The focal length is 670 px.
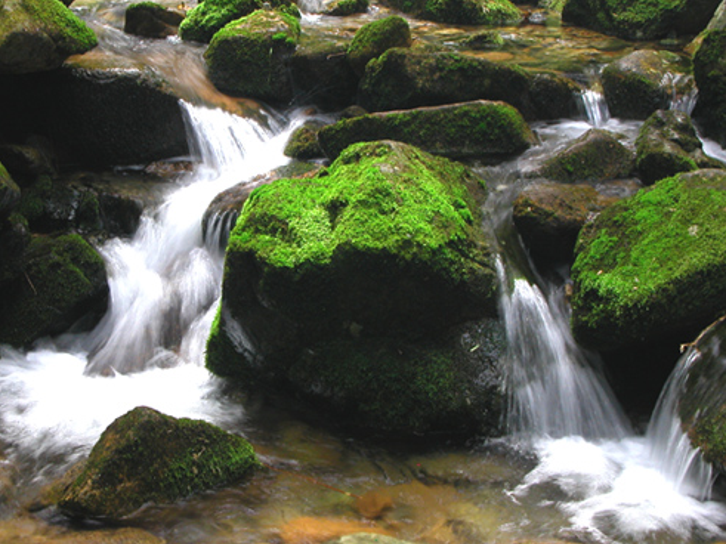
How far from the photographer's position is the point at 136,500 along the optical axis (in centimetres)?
331

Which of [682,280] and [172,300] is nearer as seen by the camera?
[682,280]

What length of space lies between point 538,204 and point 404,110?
2298mm

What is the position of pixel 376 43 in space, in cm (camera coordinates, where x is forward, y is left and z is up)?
(776, -15, 262)

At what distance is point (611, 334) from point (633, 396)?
0.53 meters

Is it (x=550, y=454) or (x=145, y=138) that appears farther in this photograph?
(x=145, y=138)

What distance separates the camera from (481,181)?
565 centimetres

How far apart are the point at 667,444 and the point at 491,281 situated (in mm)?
1388

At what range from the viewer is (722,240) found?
404 cm

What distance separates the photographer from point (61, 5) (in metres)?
6.35

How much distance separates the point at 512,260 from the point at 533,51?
5551mm

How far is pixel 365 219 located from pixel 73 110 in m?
4.31

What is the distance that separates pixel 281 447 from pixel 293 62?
5.46 m

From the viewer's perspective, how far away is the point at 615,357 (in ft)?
14.5

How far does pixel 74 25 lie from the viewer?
6516 mm

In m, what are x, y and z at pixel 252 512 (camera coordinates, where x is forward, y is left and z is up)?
(3.40, 0.57, -1.24)

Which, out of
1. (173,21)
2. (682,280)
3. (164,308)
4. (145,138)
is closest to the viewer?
(682,280)

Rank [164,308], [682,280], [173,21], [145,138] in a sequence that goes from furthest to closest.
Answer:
[173,21] → [145,138] → [164,308] → [682,280]

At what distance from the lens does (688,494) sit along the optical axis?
368 cm

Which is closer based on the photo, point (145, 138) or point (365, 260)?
point (365, 260)

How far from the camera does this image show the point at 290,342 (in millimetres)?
4336

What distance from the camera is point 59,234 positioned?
19.2 feet

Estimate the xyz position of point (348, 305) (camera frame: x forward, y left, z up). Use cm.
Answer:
(417, 9, -21)
